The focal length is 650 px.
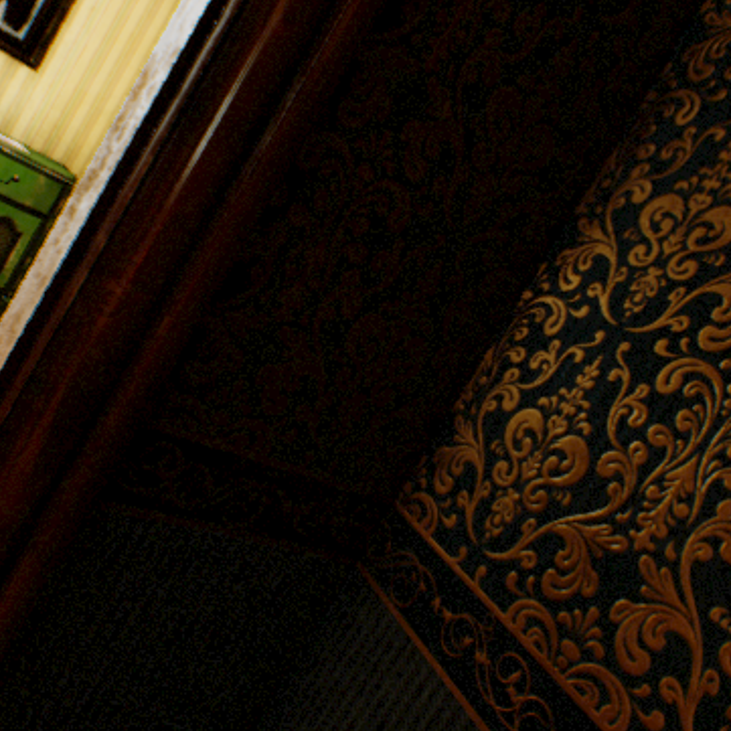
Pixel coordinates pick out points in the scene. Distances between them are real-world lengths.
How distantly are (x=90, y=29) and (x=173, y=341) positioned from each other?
5.05 m

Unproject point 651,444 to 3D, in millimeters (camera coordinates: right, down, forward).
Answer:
(524, 139, 1187)

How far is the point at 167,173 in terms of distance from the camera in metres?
1.00

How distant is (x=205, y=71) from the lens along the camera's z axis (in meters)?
0.98

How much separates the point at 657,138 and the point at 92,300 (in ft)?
3.96

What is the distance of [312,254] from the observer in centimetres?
121

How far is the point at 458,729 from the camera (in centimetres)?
128

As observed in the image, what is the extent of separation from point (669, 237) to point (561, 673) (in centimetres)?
86

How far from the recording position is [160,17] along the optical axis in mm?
5172

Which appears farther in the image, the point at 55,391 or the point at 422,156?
the point at 422,156

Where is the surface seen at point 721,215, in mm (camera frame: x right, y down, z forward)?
(693, -296, 1229)

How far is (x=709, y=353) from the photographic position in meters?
1.16

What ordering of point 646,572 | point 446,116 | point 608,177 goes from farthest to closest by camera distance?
point 608,177 > point 446,116 > point 646,572

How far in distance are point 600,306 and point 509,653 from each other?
712 mm

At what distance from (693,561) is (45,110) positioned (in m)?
5.56

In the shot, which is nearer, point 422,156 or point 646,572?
point 646,572

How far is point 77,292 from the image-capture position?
3.39 ft

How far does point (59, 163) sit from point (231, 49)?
193 inches

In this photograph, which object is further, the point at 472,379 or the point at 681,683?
the point at 472,379

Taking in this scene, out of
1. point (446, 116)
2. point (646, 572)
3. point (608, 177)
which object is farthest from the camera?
point (608, 177)

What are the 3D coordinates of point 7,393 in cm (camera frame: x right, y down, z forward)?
(-59, 4, 108)

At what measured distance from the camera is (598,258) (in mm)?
1403

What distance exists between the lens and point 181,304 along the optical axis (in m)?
1.05
